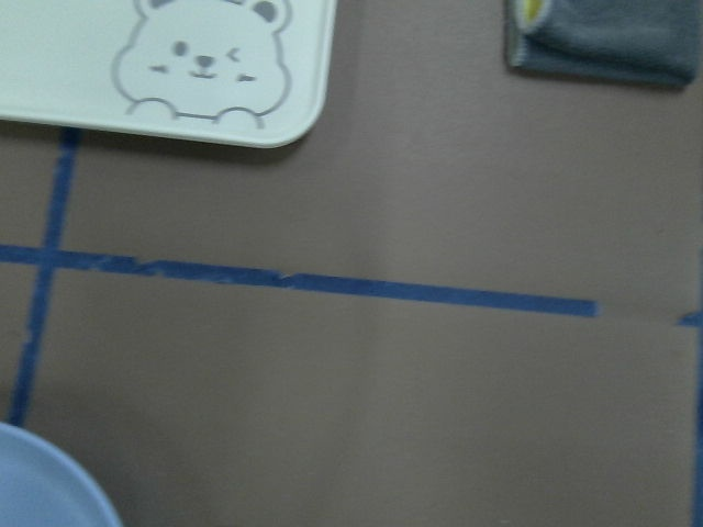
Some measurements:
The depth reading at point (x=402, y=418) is 291 mm.
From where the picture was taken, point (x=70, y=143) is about 294 mm away.
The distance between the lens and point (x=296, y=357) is 290 mm.
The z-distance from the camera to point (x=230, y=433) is 282 mm.
